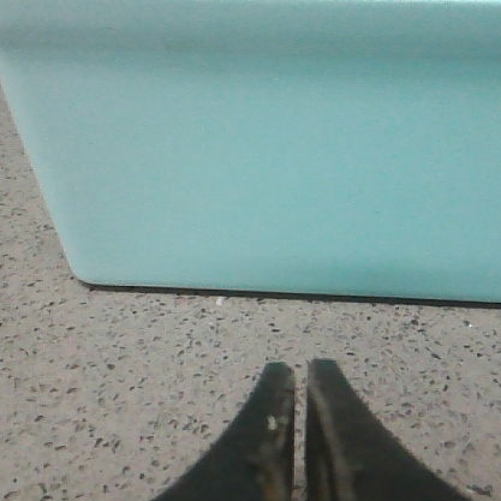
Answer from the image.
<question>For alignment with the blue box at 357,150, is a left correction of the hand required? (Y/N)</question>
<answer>N</answer>
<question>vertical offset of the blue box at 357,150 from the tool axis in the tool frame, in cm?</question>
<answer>4.3 cm up</answer>
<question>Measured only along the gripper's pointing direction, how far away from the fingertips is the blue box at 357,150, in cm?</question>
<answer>~7.4 cm</answer>
